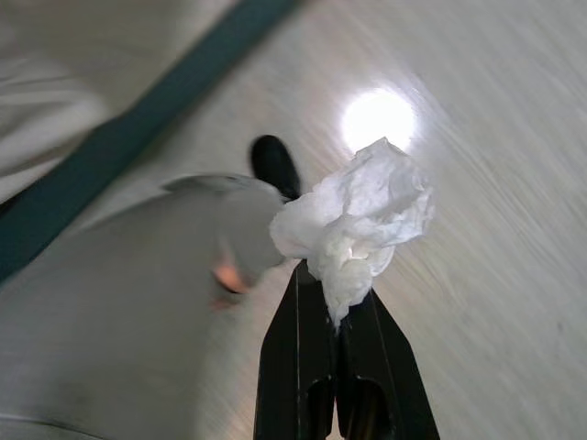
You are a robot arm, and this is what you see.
Judge whether the surface at (497,353) lies more than 1000 millimetres away from the camera. Yes or no?
No.
depth from camera for the surface at (397,181)
(Unit: mm) Roughly is fine. Write numbers in words.
Ninety-four millimetres.
What is the depth value of the surface at (339,241)? (Unit: mm) Roughly is fine. Write numbers in words.
Eighty-three millimetres.
Judging from the image, how far is the surface at (329,137) from the surface at (497,353)? (Unit: mm) Roughly is fine. Write numbers in words.
Four hundred seventy-seven millimetres.
How far away from the viewer does the surface at (446,129) sit? (Unit: mm) Roughly is fine. Write numbers in words.
Six hundred thirteen millimetres.
Between the surface at (397,181) and the surface at (277,394), what's the distance? (Unit: mm) Roughly is fine. Write numbers in words.
Fifty-eight millimetres.
Which of the surface at (574,133) and the surface at (277,394) is at the front, depth-wise?
The surface at (277,394).
Give the depth of the surface at (329,137) relative to the camera. (Unit: mm) Roughly is fine. Write numbers in words.
Six hundred nineteen millimetres.
